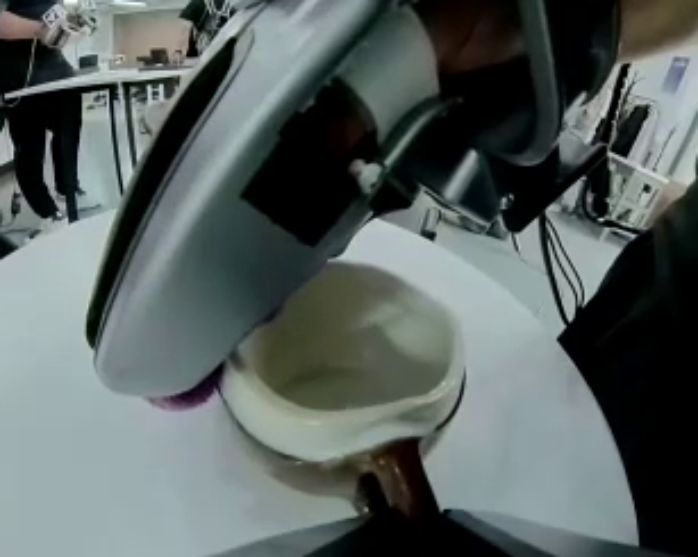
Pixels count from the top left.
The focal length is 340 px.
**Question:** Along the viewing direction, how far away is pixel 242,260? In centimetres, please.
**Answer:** ~9 centimetres

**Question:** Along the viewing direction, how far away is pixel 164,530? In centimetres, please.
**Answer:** ~12 centimetres

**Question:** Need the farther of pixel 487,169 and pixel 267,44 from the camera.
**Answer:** Pixel 487,169

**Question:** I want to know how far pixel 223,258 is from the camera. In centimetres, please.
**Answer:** ~9 centimetres

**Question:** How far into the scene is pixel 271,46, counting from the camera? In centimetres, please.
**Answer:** ~8 centimetres

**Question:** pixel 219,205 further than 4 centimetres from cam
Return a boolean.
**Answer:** True

